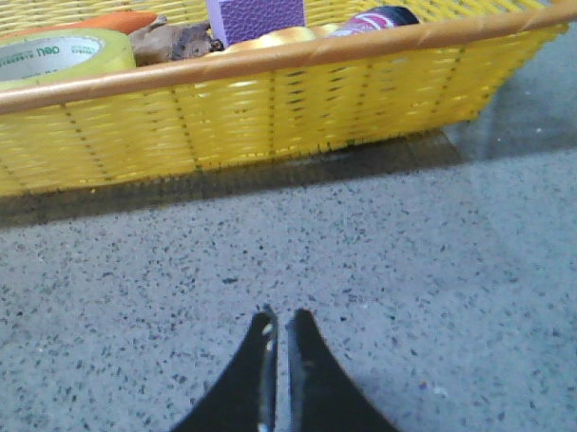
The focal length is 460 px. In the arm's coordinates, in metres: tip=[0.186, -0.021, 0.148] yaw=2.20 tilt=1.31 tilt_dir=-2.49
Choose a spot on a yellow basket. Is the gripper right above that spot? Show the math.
Yellow basket: pixel (255, 105)
Where the gripper would land: (296, 431)
Offset right in the picture ≈ -0.005 m
Offset up in the picture ≈ 0.122 m
Picture right, in the arm's axes = (cos(yaw), sin(yaw)) = (cos(2.20), sin(2.20)) = (-0.589, 0.808)
Picture up, in the arm's axes = (-sin(yaw), cos(yaw)) = (-0.808, -0.589)
Move = offset right × picture right + offset up × picture up = -0.005 × (-0.589, 0.808) + 0.122 × (-0.808, -0.589) = (-0.096, -0.076) m
Goal = tip + move = (0.186, -0.021) + (-0.096, -0.076) = (0.090, -0.097) m
Distance to move = √((-0.096)² + (-0.076)²) = 0.122 m
Lined up (within 0.02 m)? 0.122 ≥ 0.02, so no
